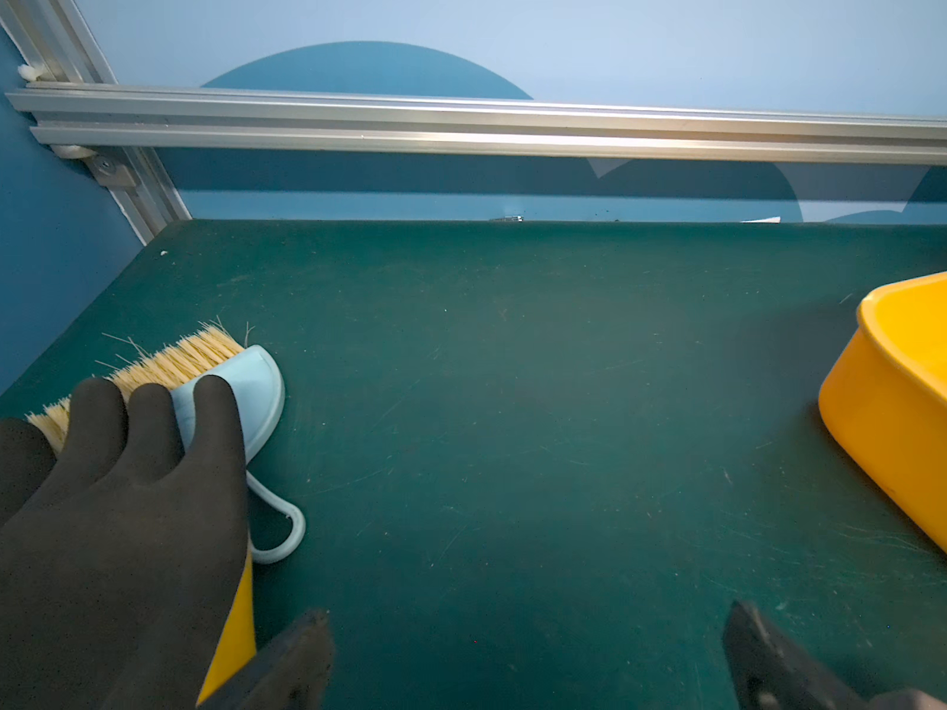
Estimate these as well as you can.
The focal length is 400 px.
left/right shift for the black glove at [100, 522]: 15.0 centimetres to the left.
fingertips to the light blue brush at [254, 380]: 18.8 centimetres.
forward gap from the gripper tips along the tool axis to the black glove at [100, 522]: 4.0 centimetres.
